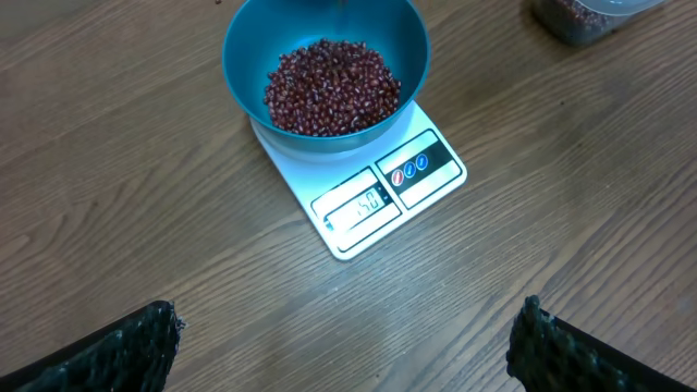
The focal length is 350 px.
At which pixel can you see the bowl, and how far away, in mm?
[245, 45], 303 mm

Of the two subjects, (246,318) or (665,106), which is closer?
(246,318)

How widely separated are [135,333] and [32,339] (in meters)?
0.349

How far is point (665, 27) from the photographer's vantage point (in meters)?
0.409

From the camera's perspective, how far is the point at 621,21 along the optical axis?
361 millimetres

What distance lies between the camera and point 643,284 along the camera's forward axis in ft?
1.053

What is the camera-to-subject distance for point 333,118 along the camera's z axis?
1.039 ft

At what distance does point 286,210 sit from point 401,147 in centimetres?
12.7

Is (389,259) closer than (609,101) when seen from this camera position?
Yes

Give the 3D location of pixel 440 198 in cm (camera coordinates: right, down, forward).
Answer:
(8.9, 0.2, 34.9)

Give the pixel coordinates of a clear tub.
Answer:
[588, 16]

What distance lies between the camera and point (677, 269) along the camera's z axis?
32.5 cm

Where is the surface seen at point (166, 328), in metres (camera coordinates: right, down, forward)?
(-0.048, 0.034, 0.091)

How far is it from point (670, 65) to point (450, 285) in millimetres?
358

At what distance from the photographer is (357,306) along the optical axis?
0.319m

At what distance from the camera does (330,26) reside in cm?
34.9

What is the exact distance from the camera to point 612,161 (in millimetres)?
359

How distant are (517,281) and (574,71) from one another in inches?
9.82

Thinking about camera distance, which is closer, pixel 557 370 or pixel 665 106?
pixel 557 370
